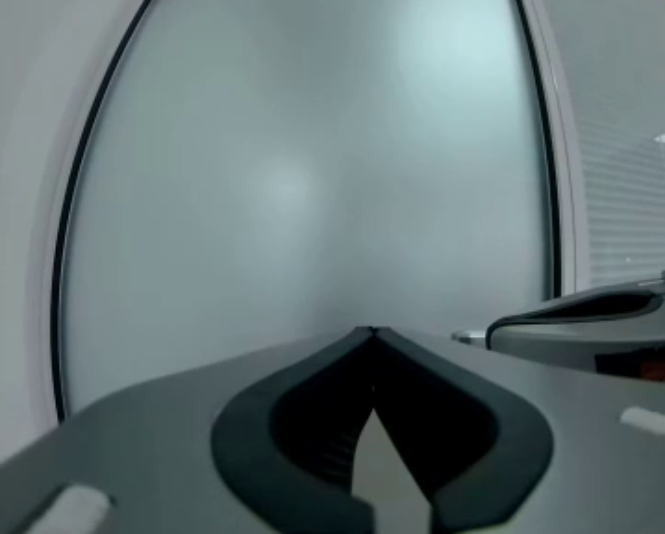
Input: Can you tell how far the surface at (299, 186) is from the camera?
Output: About 40.0 centimeters from the camera.
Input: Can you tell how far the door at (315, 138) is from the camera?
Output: About 39.5 centimeters from the camera.
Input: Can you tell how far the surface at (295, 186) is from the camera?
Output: About 40.1 centimeters from the camera.
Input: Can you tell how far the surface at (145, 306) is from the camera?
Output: About 42.1 centimeters from the camera.
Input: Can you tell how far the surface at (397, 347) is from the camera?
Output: About 9.9 centimeters from the camera.
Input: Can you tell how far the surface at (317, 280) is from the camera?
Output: About 40.6 centimeters from the camera.
